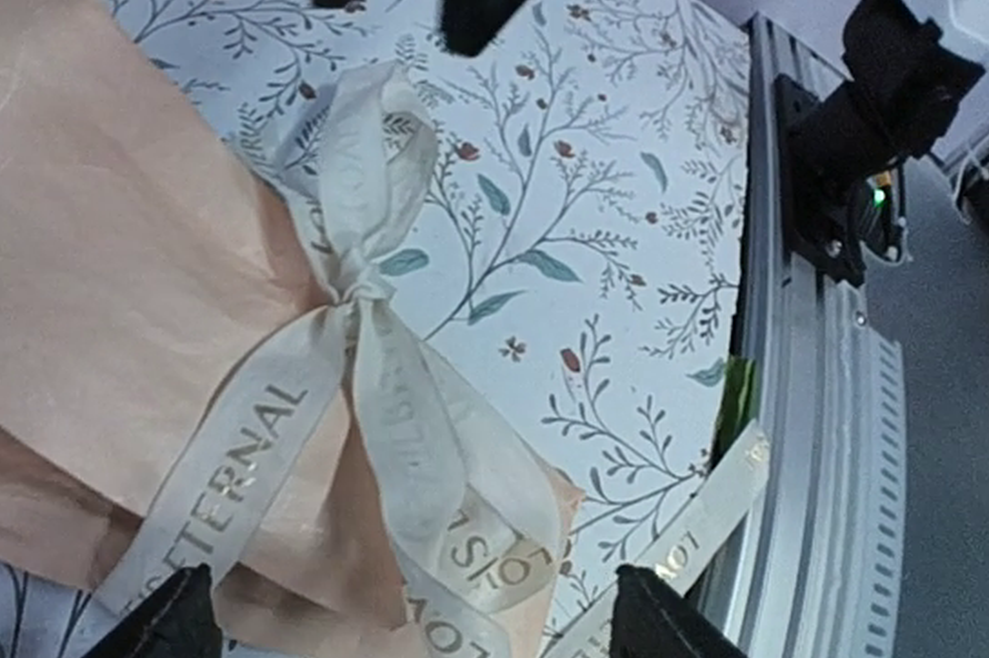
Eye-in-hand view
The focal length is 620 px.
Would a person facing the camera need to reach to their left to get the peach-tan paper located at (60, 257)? No
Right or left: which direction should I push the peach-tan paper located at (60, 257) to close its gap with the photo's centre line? Right
